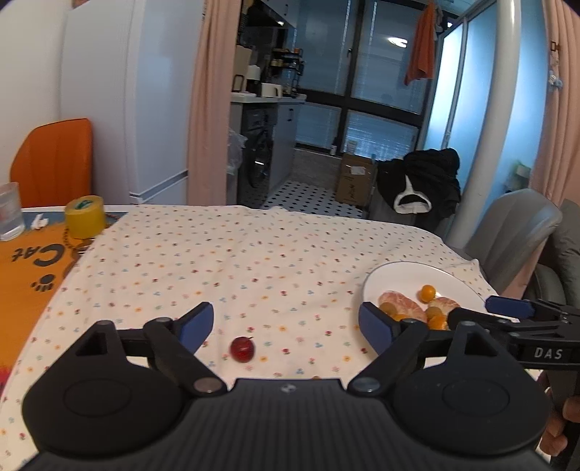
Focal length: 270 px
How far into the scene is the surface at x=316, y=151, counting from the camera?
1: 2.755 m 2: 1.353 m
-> 1: 2.755 m
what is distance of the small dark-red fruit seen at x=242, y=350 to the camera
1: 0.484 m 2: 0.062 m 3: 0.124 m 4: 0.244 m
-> 4: 0.244 m
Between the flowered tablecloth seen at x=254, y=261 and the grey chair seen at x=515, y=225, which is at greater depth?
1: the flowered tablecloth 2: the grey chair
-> 2: the grey chair
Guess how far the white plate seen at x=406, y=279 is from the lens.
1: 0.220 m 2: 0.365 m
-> 2: 0.365 m
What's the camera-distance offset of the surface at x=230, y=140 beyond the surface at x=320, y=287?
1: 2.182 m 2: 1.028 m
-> 2: 1.028 m
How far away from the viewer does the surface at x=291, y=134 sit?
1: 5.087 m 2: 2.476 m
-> 2: 2.476 m
